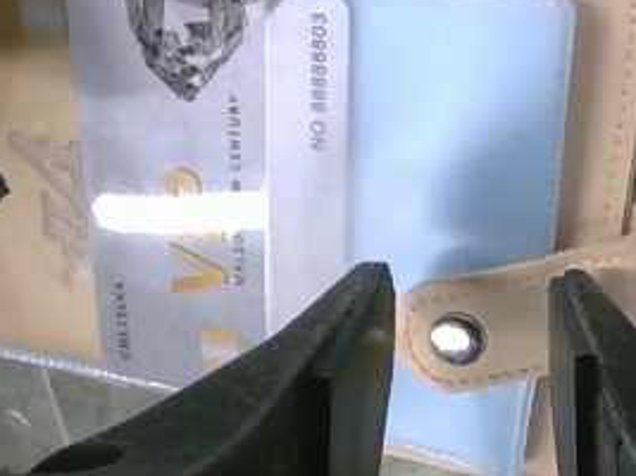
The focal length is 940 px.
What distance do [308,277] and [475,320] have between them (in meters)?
0.04

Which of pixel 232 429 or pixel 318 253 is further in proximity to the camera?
pixel 318 253

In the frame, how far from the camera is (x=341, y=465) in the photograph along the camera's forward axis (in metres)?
0.12

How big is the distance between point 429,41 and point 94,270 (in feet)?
0.30

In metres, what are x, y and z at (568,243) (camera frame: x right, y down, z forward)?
(0.044, 0.001, 0.162)

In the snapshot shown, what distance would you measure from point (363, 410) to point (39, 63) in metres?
0.10

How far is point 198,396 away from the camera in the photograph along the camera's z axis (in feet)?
0.32

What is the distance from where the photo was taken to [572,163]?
15.6 centimetres

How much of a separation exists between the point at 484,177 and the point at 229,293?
6.0cm

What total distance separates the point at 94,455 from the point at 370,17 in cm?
10.0

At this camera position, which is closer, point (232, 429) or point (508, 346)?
point (232, 429)

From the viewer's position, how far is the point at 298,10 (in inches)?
6.50

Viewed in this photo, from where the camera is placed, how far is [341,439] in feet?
0.38

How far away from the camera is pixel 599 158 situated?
0.15 meters

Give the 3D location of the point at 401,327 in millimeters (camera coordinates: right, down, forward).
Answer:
(16, 17, 177)

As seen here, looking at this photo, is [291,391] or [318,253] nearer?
[291,391]

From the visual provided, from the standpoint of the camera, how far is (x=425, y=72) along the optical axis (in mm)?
159

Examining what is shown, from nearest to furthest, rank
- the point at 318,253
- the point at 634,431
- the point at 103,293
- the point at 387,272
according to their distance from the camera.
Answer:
1. the point at 634,431
2. the point at 387,272
3. the point at 318,253
4. the point at 103,293

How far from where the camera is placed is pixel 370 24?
0.527ft

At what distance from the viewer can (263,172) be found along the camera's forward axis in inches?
7.07

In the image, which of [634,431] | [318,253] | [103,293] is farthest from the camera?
[103,293]

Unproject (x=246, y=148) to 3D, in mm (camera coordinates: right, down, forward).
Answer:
(-13, -17, 179)
